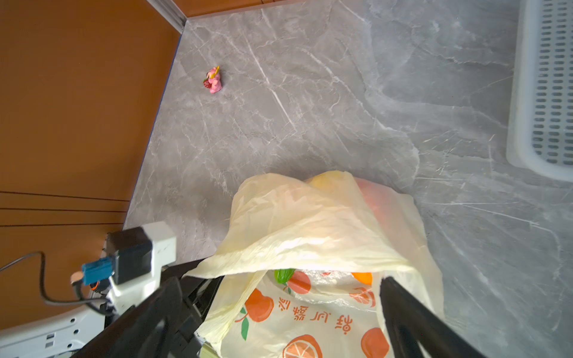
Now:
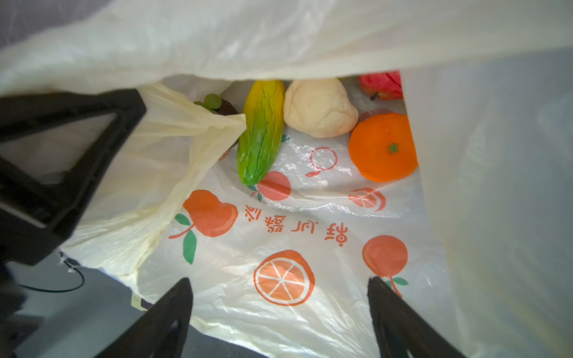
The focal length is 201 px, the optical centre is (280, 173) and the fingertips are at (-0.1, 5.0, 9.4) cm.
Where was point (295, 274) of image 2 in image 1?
[309, 353]
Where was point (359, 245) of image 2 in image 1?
[359, 334]
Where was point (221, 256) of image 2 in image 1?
[262, 337]
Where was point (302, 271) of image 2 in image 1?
[314, 351]
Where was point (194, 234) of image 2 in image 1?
[247, 319]
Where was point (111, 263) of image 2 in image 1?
[210, 335]
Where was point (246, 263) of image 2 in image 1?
[278, 343]
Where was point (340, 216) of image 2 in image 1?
[347, 309]
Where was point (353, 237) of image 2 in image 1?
[355, 328]
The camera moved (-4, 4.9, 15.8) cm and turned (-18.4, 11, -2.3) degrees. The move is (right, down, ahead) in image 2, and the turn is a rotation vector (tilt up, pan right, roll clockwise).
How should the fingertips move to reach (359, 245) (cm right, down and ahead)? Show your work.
Same point in image 1: (359, 334)
Lens distortion: small
Without the rotation = (359, 334) rotated by (18.4, -11, 2.3) degrees = (304, 244)
Disparity in x = 304 - 359 = -55 px
Pixels from centre = 304 - 280 = 24 px
Depth = (focal length * move right - pixels from centre * move ahead) / disparity = (201 * (-4) - 24 * 15.8) / (-55) = (-804 - 379.2) / (-55) = -1183.2 / (-55) = 21.5 cm
Right of the camera ≈ 8.5 cm
Down from the camera ≈ 7.3 cm
From the fingertips = (right, down, depth) - fingertips = (8.5, 7.3, 21.5) - (-0.1, 5.0, 9.4) = (8.6, 2.3, 12.1) cm
Between the fingers? no
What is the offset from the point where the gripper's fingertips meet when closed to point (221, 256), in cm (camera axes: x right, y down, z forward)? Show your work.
Same point in image 1: (262, 337)
Lens distortion: small
Without the rotation = (262, 337) rotated by (18.4, -11, 2.3) degrees = (224, 252)
Disparity in y = 252 - 256 = -4 px, too small to triangulate
Estimated depth ≈ 20.9 cm
Right of the camera ≈ -6.1 cm
Down from the camera ≈ 8.1 cm
From the fingertips = (right, down, depth) - fingertips = (-6.1, 8.1, 20.9) - (-0.1, 5.0, 9.4) = (-6.0, 3.1, 11.5) cm
Between the fingers? no
